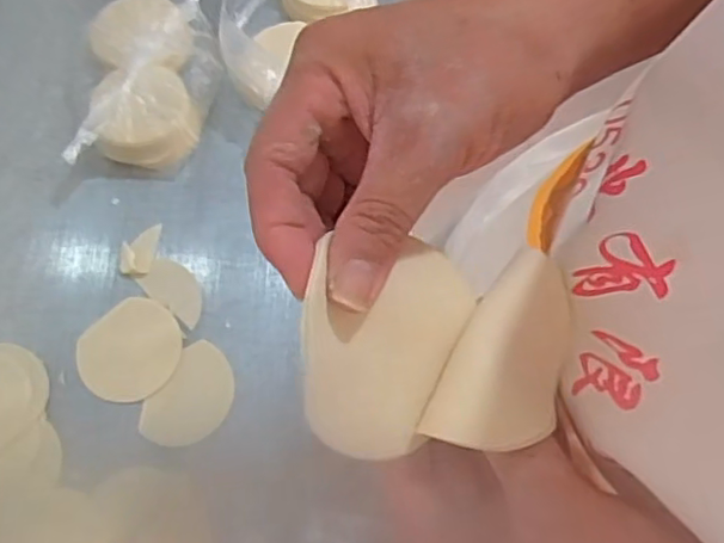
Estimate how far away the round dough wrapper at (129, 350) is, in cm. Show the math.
Edge pixels: (76, 350), (182, 350)
Physical span ≈ 8.7 cm
Apparent span = 182 - 76 = 106 px
Focal length ≈ 720 px
Depth = focal length · physical span / apparent span = 720 · 8.7 / 106 = 59.1 cm
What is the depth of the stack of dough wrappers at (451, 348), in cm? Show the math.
Edge pixels: (302, 343), (568, 343)
Physical span ≈ 9.6 cm
Apparent span = 568 - 302 = 266 px
Depth = focal length · physical span / apparent span = 720 · 9.6 / 266 = 26.0 cm
